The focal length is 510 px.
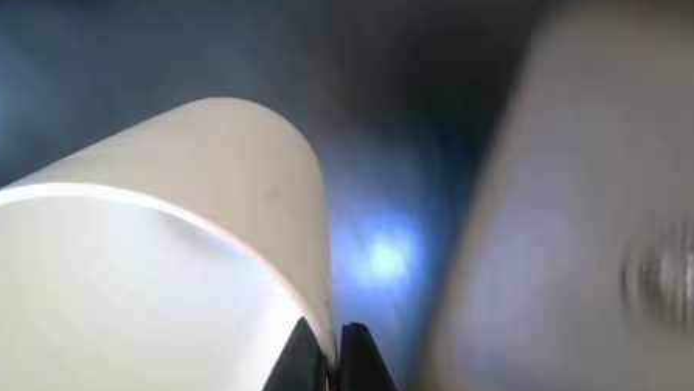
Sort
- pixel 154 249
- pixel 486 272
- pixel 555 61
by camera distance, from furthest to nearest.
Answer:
pixel 486 272, pixel 555 61, pixel 154 249

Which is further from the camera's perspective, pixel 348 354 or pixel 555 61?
pixel 555 61

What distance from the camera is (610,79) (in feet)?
0.76

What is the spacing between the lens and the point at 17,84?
28.2 centimetres

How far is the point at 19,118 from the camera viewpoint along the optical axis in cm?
28.5

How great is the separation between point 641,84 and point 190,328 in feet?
0.72

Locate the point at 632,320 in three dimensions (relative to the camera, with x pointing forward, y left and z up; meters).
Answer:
(0.253, -0.138, -0.060)

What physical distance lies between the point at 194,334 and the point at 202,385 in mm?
13

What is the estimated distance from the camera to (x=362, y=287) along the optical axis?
27.0cm

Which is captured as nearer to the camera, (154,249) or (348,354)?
(348,354)

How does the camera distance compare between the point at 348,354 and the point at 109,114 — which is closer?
the point at 348,354

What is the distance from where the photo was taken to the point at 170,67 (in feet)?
0.86

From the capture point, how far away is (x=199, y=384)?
11.8 centimetres

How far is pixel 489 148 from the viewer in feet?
0.81

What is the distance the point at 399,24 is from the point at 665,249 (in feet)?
0.54

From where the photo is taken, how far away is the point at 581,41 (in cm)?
23.0

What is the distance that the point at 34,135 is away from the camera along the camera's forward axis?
28.6 cm

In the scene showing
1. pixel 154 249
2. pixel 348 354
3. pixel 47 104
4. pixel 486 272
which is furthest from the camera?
pixel 47 104

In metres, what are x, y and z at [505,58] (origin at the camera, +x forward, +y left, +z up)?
(0.237, -0.074, 0.064)

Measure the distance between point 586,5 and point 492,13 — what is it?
40 millimetres

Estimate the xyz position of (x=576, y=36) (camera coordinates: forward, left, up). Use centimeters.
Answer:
(23.0, -10.4, 7.2)

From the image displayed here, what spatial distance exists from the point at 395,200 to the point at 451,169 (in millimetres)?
32
